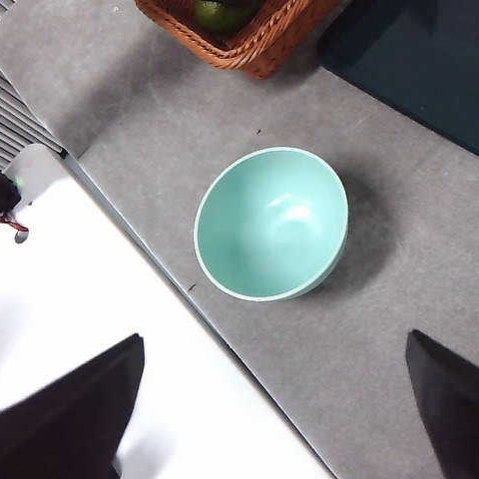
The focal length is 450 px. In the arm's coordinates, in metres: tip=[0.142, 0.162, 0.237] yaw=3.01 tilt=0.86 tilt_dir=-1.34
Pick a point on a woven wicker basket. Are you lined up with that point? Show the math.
Woven wicker basket: pixel (259, 47)
Spot straight below the gripper: (395, 403)
Gap right in the image ≈ -0.073 m
Gap up in the image ≈ 0.274 m
Image right, in the arm's axes = (cos(yaw), sin(yaw)) = (cos(3.01), sin(3.01)) = (-0.991, 0.131)
Image up, in the arm's axes = (-sin(yaw), cos(yaw)) = (-0.131, -0.991)
Move = gap right × image right + gap up × image up = -0.073 × (-0.991, 0.131) + 0.274 × (-0.131, -0.991) = (0.036, -0.281) m
New position = tip + move = (0.142, 0.162) + (0.036, -0.281) = (0.178, -0.119) m
Length of the move = √(0.036² + (-0.281)²) = 0.283 m
Lined up (within 0.02 m)? 0.283 ≥ 0.02, so no
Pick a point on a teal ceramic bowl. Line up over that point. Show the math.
Teal ceramic bowl: pixel (270, 225)
Spot straight below the gripper: (395, 403)
Gap right in the image ≈ -0.087 m
Gap up in the image ≈ 0.142 m
Image right, in the arm's axes = (cos(yaw), sin(yaw)) = (cos(3.01), sin(3.01)) = (-0.991, 0.131)
Image up, in the arm's axes = (-sin(yaw), cos(yaw)) = (-0.131, -0.991)
Move = gap right × image right + gap up × image up = -0.087 × (-0.991, 0.131) + 0.142 × (-0.131, -0.991) = (0.068, -0.152) m
New position = tip + move = (0.142, 0.162) + (0.068, -0.152) = (0.210, 0.010) m
Length of the move = √(0.068² + (-0.152)²) = 0.167 m
Lined up to begin with (within 0.02 m)? 0.167 ≥ 0.02, so no
